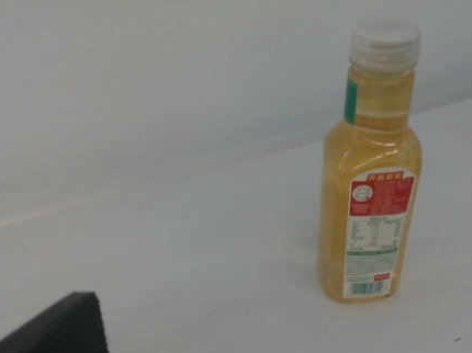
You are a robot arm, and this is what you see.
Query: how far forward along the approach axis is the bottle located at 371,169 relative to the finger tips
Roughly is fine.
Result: Something like 19 cm.
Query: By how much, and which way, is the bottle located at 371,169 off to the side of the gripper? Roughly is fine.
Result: 5 cm to the right.
